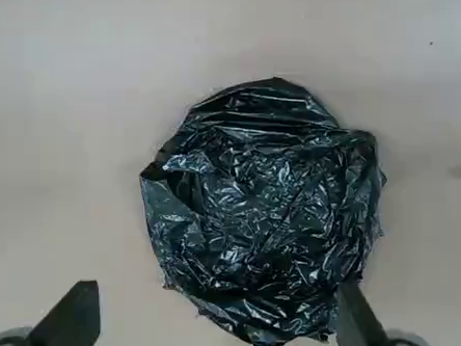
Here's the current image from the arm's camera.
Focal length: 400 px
which way to nudge the arm for the black bag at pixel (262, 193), left or right
Right

gripper pushed 30 centimetres where it points... still short of the black bag?
Yes

